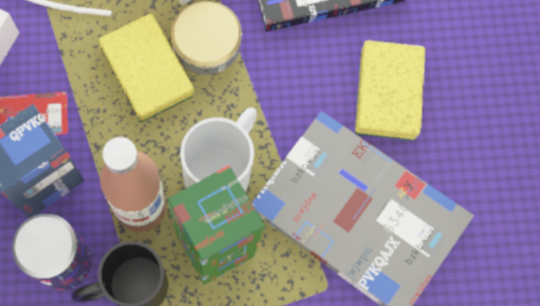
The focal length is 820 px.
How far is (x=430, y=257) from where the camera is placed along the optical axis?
93.7 centimetres

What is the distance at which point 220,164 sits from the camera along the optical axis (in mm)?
965

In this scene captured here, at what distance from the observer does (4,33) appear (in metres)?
0.960

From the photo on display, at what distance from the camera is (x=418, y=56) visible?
995 millimetres

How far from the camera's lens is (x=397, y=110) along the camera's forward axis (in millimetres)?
975

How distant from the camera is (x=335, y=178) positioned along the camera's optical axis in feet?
3.130

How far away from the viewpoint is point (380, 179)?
3.141 ft

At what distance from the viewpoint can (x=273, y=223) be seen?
3.073 ft

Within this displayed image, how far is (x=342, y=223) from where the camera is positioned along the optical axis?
3.084ft

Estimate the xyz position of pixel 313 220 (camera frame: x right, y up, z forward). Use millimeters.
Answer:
(49, -77, 938)
